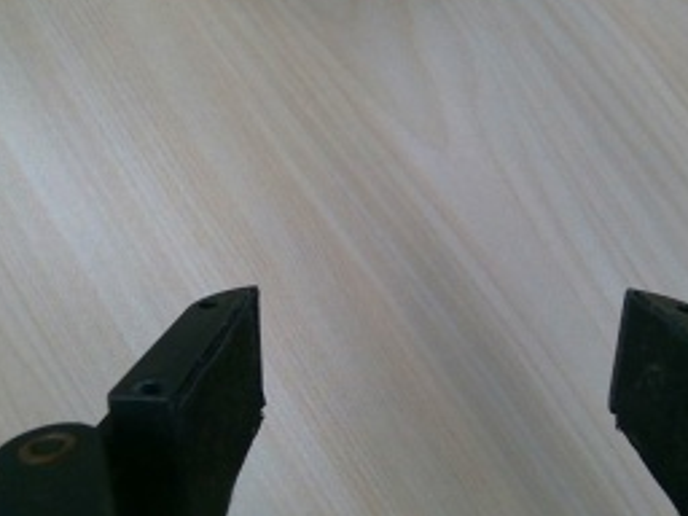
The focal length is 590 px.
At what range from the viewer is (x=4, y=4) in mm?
224

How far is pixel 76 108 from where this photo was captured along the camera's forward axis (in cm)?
21.8

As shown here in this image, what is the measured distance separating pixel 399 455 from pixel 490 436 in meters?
0.032

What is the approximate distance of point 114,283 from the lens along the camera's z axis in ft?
0.689

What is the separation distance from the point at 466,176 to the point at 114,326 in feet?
0.442

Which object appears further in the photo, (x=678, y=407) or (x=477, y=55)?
(x=477, y=55)

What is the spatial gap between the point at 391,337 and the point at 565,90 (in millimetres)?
109

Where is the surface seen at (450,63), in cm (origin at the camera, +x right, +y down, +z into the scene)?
(3.9, -7.0, 21.2)

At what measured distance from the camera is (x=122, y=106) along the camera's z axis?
0.217 m

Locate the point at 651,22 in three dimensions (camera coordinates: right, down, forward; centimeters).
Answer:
(11.3, -8.6, 21.0)

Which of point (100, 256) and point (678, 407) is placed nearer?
point (678, 407)

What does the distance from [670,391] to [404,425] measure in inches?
4.97

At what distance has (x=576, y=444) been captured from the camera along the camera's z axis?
0.640 ft

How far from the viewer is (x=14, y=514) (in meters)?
0.057

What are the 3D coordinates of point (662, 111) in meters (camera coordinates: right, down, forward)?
(0.116, -0.053, 0.206)

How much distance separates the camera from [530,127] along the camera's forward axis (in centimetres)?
20.8

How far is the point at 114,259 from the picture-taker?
0.211 metres

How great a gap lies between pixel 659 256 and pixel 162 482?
0.189 meters

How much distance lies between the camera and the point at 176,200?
8.36 inches

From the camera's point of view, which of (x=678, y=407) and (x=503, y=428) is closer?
(x=678, y=407)

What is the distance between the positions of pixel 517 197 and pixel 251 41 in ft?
0.365
